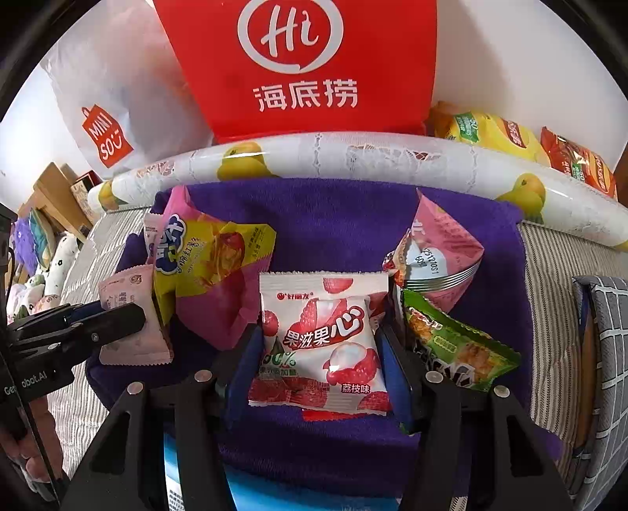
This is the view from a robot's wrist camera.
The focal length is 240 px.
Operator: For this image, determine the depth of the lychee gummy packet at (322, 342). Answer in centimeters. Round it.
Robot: 10 cm
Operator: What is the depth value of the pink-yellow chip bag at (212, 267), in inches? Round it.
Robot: 5 in
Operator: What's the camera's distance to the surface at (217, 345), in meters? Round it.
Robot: 0.15 m
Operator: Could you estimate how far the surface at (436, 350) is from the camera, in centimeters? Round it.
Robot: 10 cm
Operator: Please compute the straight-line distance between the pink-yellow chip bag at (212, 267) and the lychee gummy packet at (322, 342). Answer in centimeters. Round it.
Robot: 8 cm
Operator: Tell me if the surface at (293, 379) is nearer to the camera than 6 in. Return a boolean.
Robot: true
